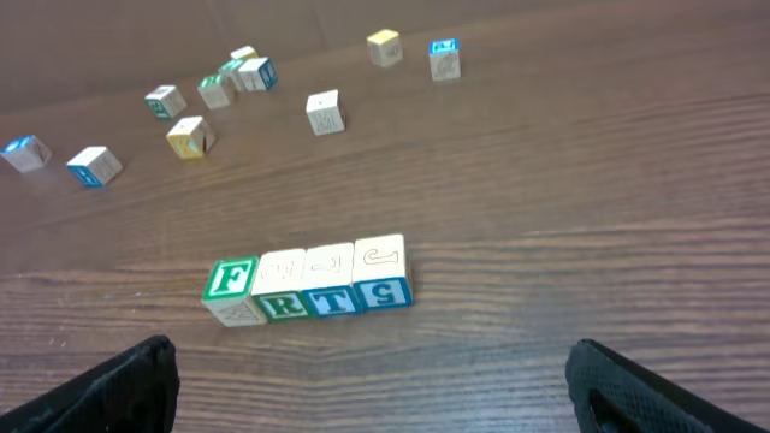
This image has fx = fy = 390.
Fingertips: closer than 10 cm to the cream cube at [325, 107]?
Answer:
No
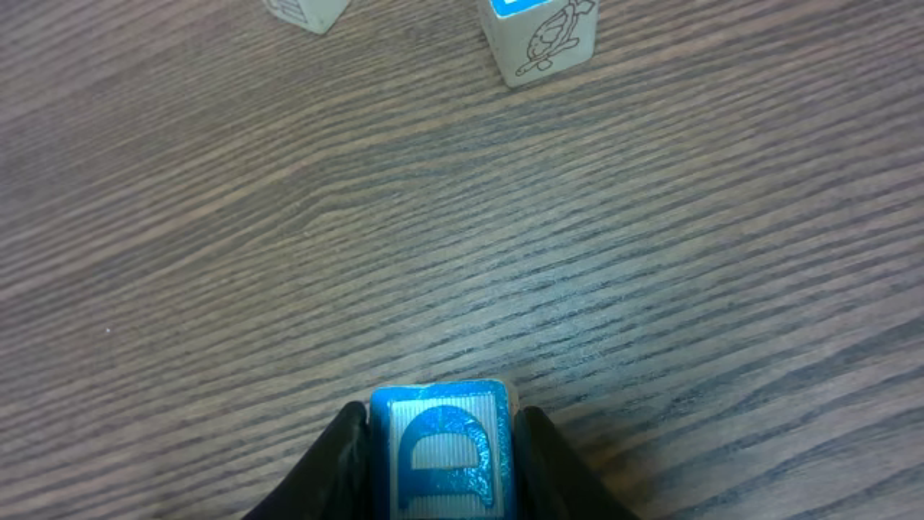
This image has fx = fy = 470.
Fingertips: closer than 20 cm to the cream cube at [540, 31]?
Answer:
Yes
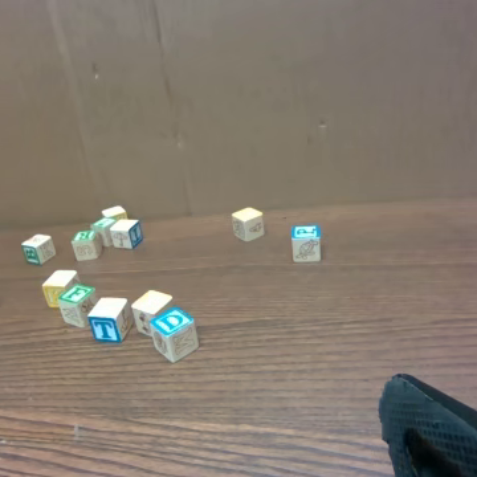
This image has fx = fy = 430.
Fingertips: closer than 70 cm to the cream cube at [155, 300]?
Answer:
Yes
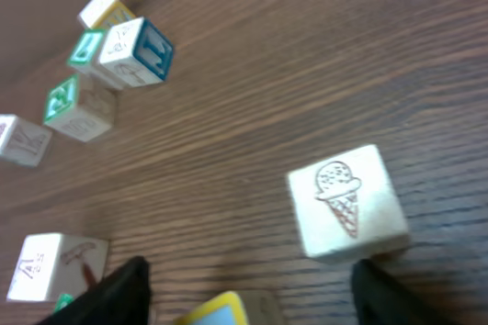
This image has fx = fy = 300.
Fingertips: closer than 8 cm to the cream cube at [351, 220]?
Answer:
Yes
